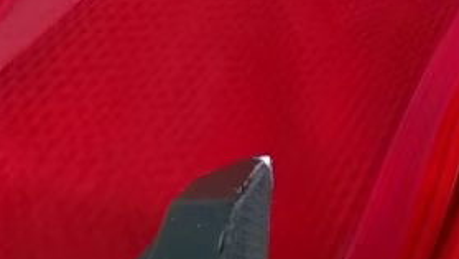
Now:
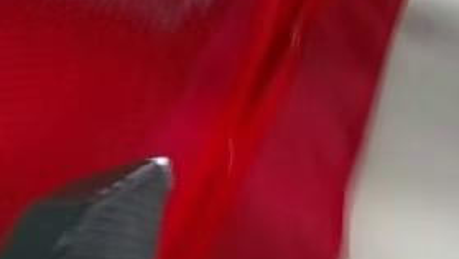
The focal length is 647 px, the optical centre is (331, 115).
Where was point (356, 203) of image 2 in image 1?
out of view
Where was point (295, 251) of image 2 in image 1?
out of view
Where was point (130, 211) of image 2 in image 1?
on the gripper
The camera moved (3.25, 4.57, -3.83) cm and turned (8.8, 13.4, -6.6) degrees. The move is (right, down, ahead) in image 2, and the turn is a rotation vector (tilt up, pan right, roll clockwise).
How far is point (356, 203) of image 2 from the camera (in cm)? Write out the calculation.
Match in image 1: out of view, so can't triangulate
Depth by eye ≈ 17.5 cm
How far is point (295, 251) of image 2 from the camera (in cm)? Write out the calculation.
Match in image 1: out of view, so can't triangulate
Depth by eye ≈ 15.2 cm
